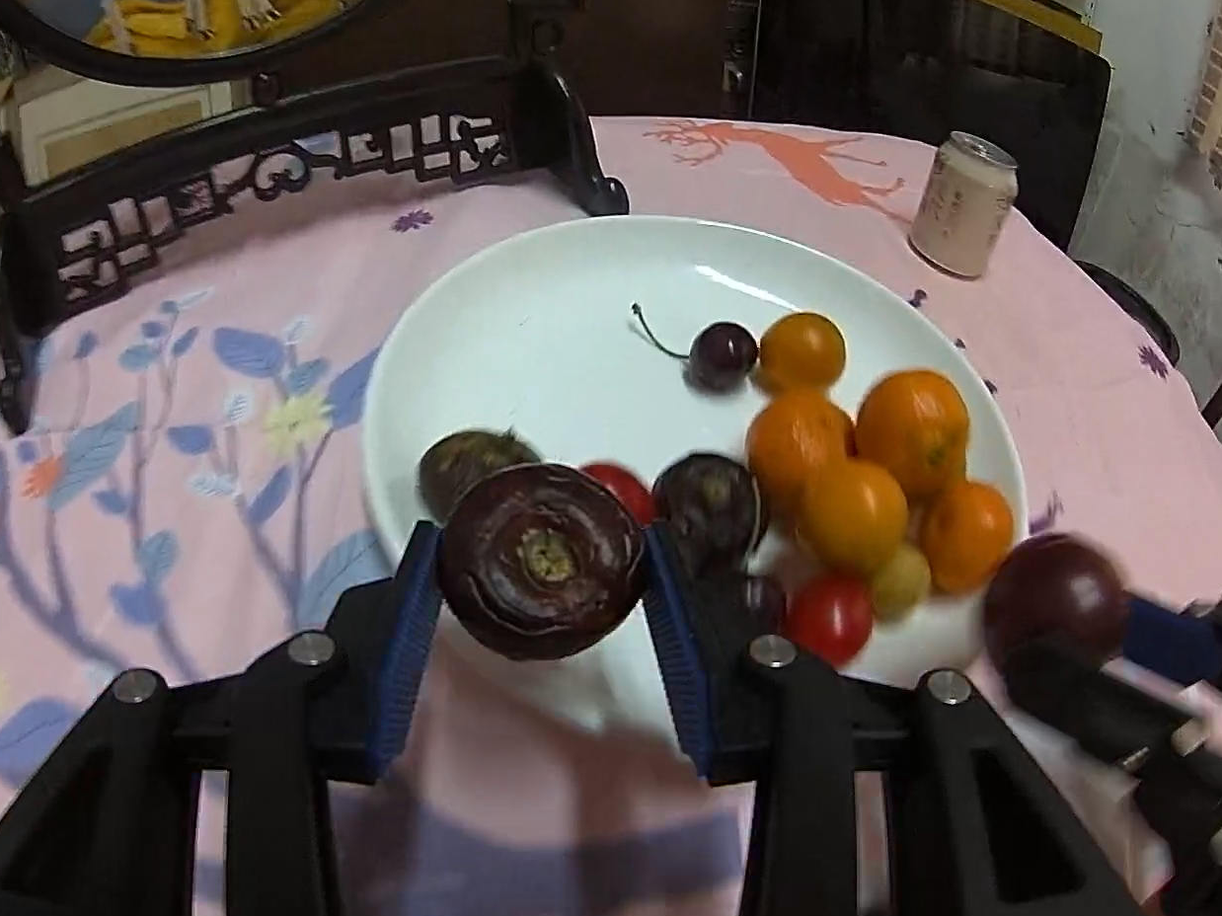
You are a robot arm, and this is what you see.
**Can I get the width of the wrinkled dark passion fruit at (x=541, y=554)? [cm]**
Around 3.8 cm across.

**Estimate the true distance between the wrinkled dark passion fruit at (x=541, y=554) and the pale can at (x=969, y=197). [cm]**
Somewhere around 37.8 cm.

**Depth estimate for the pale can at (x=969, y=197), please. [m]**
Somewhere near 0.311 m.

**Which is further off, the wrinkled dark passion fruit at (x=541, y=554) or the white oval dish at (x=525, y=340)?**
I think the white oval dish.

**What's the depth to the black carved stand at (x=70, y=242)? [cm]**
27.1 cm.

